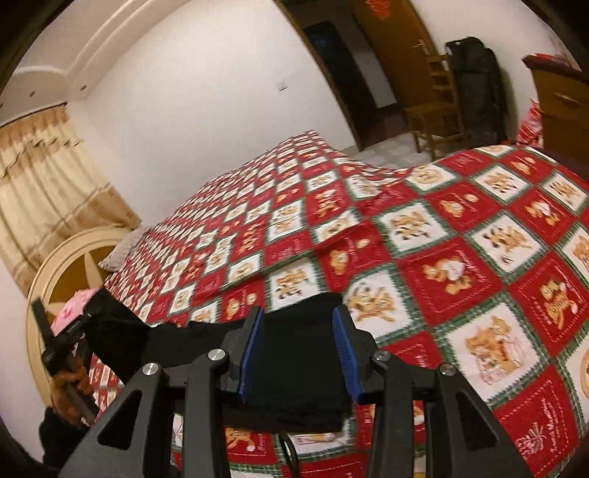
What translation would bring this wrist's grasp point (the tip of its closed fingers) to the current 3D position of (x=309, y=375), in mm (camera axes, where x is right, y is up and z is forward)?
(11, -85, 73)

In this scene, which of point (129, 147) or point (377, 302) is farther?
point (129, 147)

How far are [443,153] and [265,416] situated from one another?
6.768 ft

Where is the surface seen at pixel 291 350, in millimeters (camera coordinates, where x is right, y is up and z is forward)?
(-6, -106, 232)

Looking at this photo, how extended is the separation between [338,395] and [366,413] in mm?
35

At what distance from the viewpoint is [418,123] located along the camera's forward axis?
1443 millimetres

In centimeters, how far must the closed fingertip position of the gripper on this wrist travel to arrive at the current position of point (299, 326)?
12.9

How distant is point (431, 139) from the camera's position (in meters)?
1.346

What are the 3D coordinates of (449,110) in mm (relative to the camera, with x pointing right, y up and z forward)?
(1167, 1090, 1173)

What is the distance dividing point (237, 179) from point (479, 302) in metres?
1.160

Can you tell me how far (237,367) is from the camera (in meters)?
0.072

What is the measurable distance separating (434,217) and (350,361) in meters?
0.271

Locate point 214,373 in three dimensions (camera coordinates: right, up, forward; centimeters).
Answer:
(-2.8, -4.2, 6.7)

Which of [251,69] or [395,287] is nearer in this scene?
[395,287]

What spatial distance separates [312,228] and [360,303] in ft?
0.721

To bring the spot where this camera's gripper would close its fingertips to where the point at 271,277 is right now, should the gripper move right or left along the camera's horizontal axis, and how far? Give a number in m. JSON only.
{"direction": "left", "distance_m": 0.042}

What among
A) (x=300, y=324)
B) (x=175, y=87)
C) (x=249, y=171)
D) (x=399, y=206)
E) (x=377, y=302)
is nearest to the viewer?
(x=377, y=302)

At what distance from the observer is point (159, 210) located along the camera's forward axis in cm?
227.2

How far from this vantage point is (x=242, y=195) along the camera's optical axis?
0.848m

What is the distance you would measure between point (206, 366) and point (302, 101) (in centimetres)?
249.7

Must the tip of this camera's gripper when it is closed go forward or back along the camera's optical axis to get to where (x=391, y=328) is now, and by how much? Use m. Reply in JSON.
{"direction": "forward", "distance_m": 0.059}

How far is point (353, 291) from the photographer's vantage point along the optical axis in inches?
9.69

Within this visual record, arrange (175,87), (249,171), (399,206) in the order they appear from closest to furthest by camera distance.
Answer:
1. (399,206)
2. (249,171)
3. (175,87)

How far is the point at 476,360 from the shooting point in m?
0.125

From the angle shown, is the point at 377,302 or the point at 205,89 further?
the point at 205,89

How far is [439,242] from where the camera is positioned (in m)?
0.238

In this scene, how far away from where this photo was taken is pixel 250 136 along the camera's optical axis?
6.936 feet
